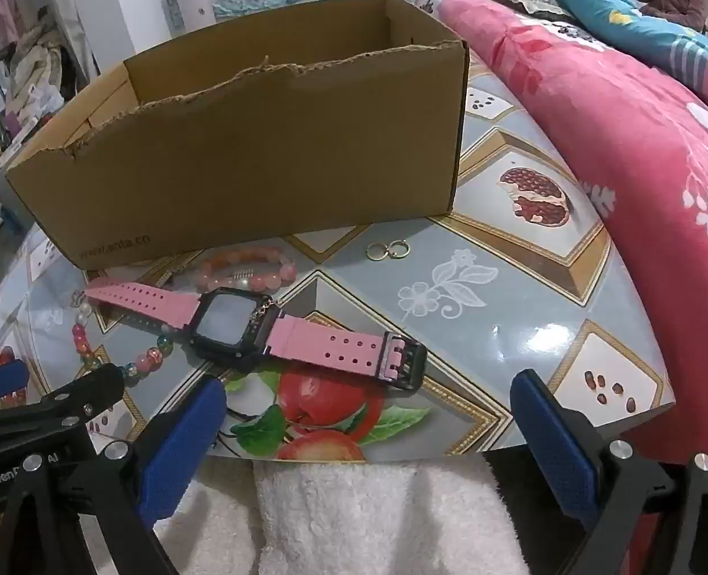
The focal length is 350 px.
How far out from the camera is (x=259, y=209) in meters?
0.201

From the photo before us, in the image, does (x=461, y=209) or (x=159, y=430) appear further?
(x=461, y=209)

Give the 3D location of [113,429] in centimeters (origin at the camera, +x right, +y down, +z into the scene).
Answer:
(-14.8, 8.8, 16.5)

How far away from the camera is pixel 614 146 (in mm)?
234

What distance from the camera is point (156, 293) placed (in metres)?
0.192

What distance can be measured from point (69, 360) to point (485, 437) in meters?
0.268

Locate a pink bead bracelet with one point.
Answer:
[250,266]

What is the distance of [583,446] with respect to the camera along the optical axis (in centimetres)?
6.4

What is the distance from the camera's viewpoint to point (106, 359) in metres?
0.181

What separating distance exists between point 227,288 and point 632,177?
0.321 m

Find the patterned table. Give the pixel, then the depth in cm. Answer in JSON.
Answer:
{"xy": [511, 303], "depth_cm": 17.4}

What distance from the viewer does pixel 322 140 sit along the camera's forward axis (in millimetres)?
165

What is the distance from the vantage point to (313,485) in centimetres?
14.4

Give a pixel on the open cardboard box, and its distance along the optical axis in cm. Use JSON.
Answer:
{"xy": [255, 155], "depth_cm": 16.8}

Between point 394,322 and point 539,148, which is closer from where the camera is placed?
point 394,322

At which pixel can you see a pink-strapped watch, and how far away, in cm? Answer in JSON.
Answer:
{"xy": [250, 329], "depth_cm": 16.7}

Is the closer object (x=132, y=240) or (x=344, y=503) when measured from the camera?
(x=344, y=503)

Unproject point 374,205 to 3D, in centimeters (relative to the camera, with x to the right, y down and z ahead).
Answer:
(1.2, -4.9, 20.6)

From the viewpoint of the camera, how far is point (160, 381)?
0.564ft

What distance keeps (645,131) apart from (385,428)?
0.337 metres

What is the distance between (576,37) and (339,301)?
0.655m
